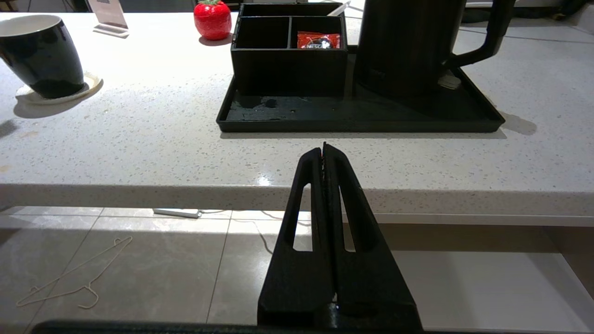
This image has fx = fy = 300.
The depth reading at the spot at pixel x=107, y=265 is 1148 mm.
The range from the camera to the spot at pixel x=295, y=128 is 360 mm.
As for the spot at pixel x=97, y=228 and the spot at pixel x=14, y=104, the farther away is the spot at pixel x=97, y=228.
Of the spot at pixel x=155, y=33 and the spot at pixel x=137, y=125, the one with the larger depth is the spot at pixel x=155, y=33.
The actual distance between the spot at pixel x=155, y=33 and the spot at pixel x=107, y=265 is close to 958 mm.
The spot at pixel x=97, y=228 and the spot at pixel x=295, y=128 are 1276 mm apart.
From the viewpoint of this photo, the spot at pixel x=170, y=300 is 1057 mm away.
